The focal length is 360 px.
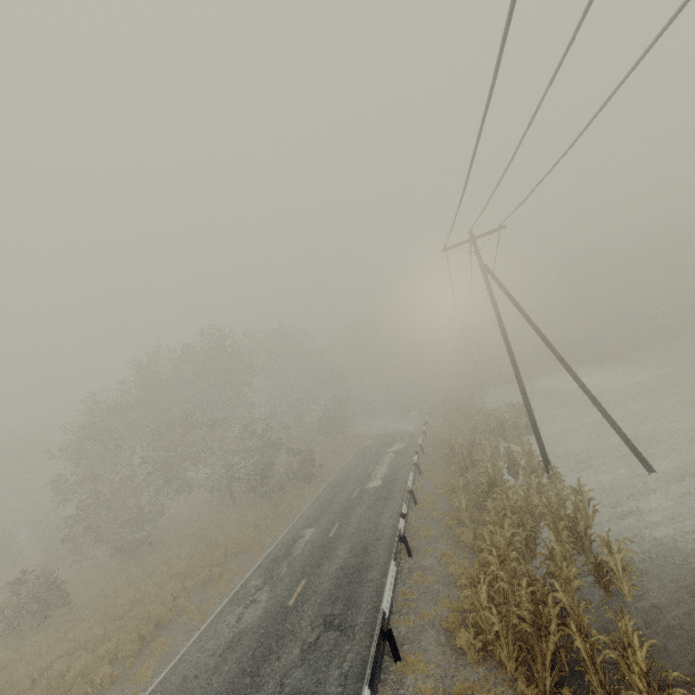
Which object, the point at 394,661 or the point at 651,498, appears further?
the point at 651,498

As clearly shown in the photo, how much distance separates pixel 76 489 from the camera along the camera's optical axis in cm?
2425

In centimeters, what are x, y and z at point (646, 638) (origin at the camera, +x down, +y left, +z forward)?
(606, -621, 739)

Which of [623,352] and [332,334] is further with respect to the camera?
[332,334]

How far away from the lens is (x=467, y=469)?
19.6 m

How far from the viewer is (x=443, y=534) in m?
15.0

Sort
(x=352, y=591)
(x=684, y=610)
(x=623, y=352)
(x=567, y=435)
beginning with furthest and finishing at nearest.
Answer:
(x=623, y=352) > (x=567, y=435) > (x=352, y=591) > (x=684, y=610)

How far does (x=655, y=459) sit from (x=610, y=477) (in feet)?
8.24

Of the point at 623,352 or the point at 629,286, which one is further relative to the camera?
the point at 629,286

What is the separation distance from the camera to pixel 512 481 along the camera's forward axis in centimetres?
1896

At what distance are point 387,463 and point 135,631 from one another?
60.4ft

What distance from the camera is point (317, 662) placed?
385 inches

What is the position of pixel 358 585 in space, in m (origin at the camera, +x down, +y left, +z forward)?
(8.55, -0.39, 12.93)

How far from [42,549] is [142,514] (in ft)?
45.1

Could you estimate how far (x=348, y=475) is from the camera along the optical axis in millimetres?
28700

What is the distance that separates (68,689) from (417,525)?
14121mm

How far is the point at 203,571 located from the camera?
18.1 meters

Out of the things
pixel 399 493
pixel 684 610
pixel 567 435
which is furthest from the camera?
pixel 567 435

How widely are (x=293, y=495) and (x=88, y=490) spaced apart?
13.6 m
